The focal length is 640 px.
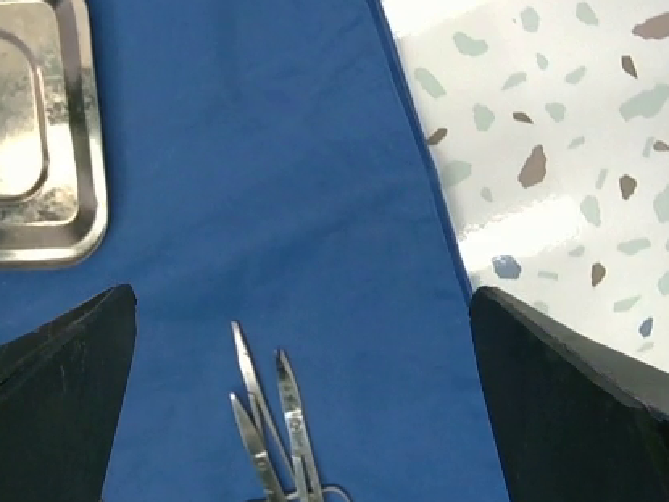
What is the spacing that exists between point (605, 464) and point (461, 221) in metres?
0.263

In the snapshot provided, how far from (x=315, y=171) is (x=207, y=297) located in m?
0.092

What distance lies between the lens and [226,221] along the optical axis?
1.114 ft

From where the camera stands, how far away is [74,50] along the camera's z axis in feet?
1.056

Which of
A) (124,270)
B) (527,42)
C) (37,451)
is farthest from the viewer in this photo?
(124,270)

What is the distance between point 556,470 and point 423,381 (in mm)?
259

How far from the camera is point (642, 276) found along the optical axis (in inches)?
13.58

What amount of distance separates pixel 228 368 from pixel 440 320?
0.401ft

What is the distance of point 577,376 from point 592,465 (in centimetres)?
1.2

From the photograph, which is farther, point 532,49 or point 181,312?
point 181,312

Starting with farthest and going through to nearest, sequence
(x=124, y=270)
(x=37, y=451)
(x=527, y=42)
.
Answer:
1. (x=124, y=270)
2. (x=527, y=42)
3. (x=37, y=451)

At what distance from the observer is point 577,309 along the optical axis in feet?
1.151

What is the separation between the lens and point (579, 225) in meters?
0.340

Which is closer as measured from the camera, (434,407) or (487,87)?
(487,87)

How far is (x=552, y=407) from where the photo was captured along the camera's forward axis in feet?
0.337

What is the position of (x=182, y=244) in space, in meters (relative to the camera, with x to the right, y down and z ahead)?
(-0.083, -0.004, 0.343)

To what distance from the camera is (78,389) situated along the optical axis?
0.364 feet

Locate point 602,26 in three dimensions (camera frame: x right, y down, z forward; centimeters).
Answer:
(13.4, -11.2, 31.6)

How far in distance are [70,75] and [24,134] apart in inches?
1.68

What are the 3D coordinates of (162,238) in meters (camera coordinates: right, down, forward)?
(-0.094, -0.007, 0.343)

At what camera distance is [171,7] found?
1.043 feet

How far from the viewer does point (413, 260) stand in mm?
339
